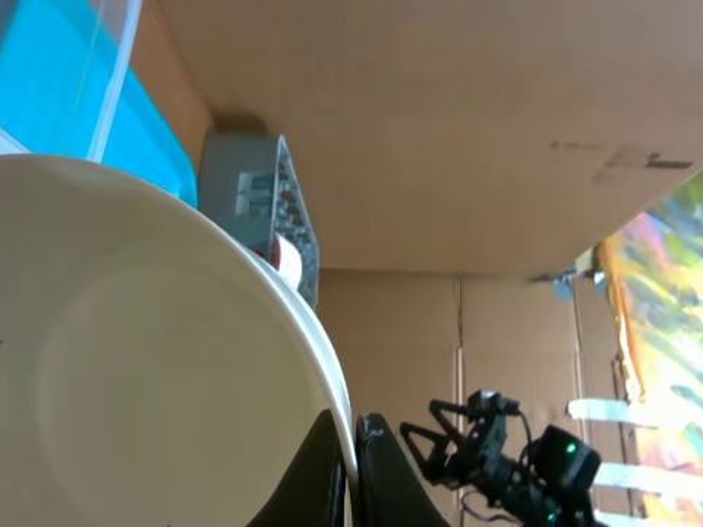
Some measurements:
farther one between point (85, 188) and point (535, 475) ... Point (535, 475).
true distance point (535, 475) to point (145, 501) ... 57.1 cm.
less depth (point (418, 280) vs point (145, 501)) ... Point (145, 501).
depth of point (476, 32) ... 50.8 cm.
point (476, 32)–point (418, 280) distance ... 82.6 cm.
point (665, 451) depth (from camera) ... 113.1 cm.
